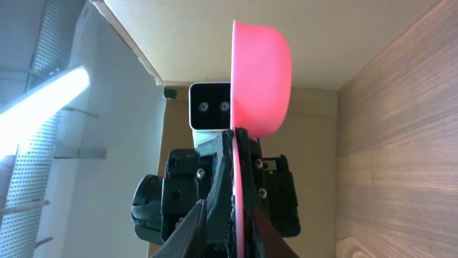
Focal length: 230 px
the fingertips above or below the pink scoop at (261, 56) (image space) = below
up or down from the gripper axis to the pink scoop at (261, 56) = up
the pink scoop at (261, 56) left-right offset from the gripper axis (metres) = right by 0.019
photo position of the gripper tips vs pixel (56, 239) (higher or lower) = higher
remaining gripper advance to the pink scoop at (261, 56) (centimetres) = 5.8
